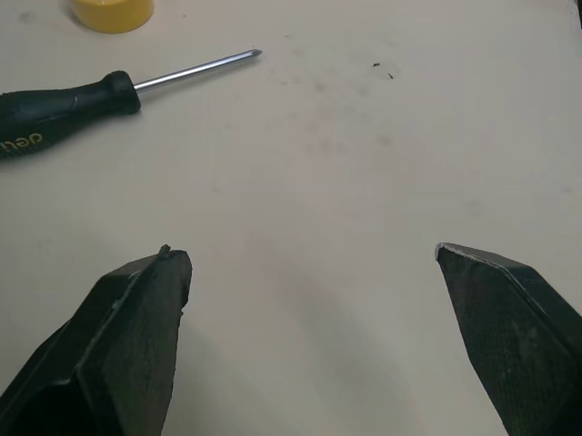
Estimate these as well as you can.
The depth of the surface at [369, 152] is 16.9 centimetres.
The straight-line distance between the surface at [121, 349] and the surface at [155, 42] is 16.8 centimetres.
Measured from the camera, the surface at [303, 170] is 16.2 centimetres away.
